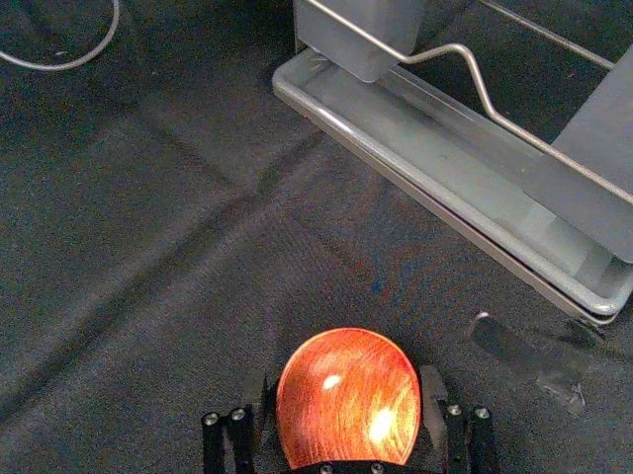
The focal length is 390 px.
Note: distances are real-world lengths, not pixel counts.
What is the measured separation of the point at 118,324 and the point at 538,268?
226 mm

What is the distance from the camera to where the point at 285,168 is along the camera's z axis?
0.250 meters

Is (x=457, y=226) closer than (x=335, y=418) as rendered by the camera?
No

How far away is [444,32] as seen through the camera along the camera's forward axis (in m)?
0.304

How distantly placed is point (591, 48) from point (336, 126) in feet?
0.719

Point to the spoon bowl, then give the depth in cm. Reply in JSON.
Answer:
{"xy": [348, 401], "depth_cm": 15.8}

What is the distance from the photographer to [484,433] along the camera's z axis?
0.404ft

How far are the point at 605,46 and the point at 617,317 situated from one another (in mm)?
222

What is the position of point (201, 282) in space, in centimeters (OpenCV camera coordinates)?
(-6.4, 2.5, 21.9)

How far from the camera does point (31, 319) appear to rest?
0.211 metres

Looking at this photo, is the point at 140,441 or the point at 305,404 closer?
the point at 305,404

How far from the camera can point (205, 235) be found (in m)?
0.232

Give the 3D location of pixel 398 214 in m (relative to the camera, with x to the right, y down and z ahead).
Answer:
(0.049, -0.014, 0.234)

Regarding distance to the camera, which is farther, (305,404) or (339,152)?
(339,152)

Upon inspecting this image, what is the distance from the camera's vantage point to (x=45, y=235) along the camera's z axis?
0.768 feet

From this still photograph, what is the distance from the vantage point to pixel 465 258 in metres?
0.221

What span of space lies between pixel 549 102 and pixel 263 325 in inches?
9.88

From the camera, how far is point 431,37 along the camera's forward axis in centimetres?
30.1
